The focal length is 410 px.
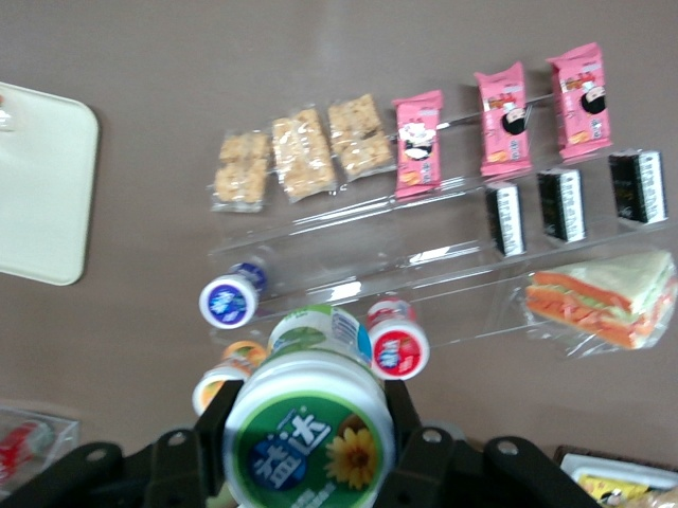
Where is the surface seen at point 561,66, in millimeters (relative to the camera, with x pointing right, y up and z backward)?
(253, 219, -468)

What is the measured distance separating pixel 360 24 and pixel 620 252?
412 millimetres

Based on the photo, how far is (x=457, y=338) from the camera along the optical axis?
0.60 m

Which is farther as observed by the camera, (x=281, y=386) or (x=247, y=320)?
(x=247, y=320)

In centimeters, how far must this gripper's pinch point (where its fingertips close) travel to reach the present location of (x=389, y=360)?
22.1

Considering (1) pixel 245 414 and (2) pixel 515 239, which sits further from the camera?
(2) pixel 515 239

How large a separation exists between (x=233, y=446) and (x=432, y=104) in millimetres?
452

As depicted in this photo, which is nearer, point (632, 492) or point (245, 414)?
point (245, 414)

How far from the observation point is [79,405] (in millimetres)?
648

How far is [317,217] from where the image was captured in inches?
22.53

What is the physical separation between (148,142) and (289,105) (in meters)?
0.20

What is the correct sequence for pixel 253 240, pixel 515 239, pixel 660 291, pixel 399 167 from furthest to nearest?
pixel 253 240 → pixel 399 167 → pixel 515 239 → pixel 660 291

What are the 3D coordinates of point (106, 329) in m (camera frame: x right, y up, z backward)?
(-0.363, -0.115, -0.621)

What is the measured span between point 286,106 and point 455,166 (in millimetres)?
241

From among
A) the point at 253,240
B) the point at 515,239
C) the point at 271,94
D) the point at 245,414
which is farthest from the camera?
the point at 253,240

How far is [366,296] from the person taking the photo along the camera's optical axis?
0.59 metres

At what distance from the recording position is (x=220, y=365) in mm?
394

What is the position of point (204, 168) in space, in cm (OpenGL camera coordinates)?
(-19.3, 12.0, -56.7)

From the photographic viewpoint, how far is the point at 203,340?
618mm

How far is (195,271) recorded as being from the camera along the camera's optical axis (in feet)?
1.96

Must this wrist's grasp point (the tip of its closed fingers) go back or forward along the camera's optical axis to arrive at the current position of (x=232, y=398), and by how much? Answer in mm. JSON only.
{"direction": "back", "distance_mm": 24}

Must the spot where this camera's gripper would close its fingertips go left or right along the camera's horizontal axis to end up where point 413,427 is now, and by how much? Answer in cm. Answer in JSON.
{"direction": "right", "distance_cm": 2.9}

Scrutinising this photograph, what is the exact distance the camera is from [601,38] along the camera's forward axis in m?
0.52

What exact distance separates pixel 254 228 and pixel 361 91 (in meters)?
0.24

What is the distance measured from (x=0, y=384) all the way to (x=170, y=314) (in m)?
0.31

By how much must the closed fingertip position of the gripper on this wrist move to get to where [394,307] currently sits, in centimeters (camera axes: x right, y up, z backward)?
(6.1, 0.0, -26.0)

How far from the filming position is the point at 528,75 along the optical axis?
52.7cm
